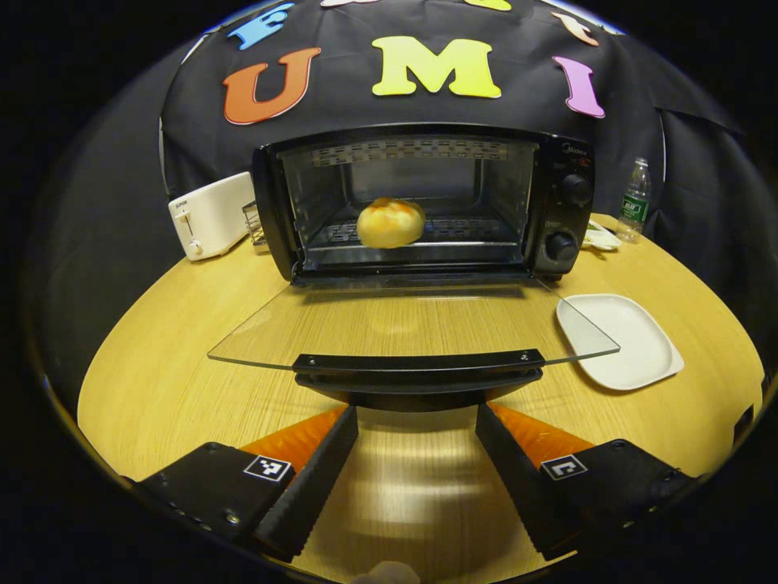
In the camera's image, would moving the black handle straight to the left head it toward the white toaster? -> yes
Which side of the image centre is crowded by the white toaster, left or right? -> left
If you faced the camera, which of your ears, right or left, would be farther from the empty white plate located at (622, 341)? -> right
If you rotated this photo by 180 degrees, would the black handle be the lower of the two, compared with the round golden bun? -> no
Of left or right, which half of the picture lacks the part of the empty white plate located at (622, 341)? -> left
